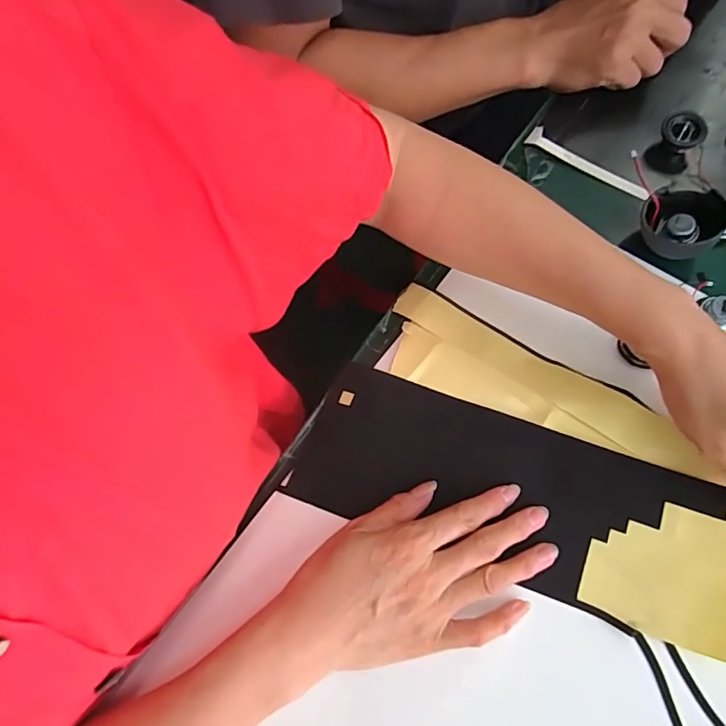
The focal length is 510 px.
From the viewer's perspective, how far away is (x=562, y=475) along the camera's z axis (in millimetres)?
342

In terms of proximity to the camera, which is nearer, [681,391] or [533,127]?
[681,391]

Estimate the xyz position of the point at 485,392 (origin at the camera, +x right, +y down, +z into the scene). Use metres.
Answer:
(0.092, 0.022, 0.371)

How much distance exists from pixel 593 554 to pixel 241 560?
0.235 meters

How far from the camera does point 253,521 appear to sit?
35.5cm

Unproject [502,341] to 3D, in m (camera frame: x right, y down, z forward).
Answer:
(0.109, -0.016, 0.389)

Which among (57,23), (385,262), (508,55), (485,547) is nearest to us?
(57,23)

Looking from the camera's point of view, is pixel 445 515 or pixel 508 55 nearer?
pixel 445 515

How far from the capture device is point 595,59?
438 millimetres

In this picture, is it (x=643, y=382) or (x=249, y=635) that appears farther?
(x=643, y=382)

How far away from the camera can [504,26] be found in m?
0.458

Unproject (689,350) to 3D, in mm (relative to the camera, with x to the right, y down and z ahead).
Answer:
(190, -7, 281)

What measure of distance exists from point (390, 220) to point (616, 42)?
0.884ft

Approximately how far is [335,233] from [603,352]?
0.215 meters

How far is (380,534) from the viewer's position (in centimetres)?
31.2

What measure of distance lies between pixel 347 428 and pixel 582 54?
1.237 feet

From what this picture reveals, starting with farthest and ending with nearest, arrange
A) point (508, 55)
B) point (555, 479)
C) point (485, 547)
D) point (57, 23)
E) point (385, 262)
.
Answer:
point (385, 262), point (508, 55), point (555, 479), point (485, 547), point (57, 23)

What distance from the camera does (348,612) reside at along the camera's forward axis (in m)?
0.290

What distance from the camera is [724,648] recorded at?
0.278 metres

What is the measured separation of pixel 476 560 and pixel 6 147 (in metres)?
0.290

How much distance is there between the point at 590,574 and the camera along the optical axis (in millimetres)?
316

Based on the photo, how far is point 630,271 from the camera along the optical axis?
0.296 meters

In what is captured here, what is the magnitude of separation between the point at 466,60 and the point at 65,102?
38.9 centimetres
